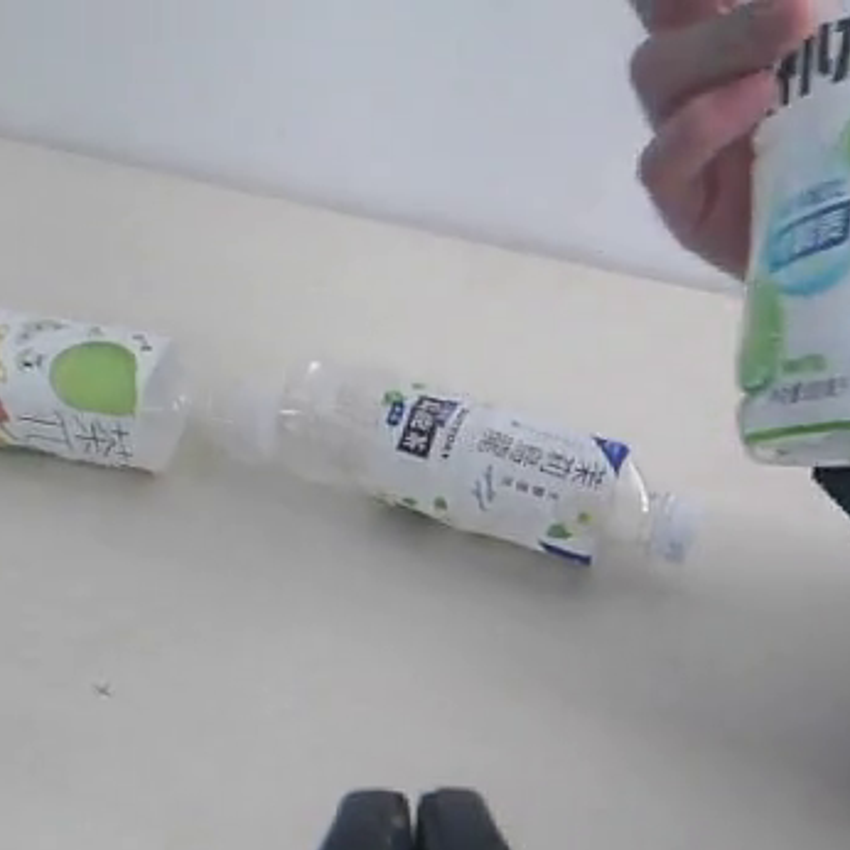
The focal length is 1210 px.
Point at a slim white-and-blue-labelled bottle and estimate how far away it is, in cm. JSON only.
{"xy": [495, 472], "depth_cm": 56.5}
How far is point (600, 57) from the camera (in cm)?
66.4
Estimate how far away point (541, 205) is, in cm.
74.7
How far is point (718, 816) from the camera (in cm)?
50.7
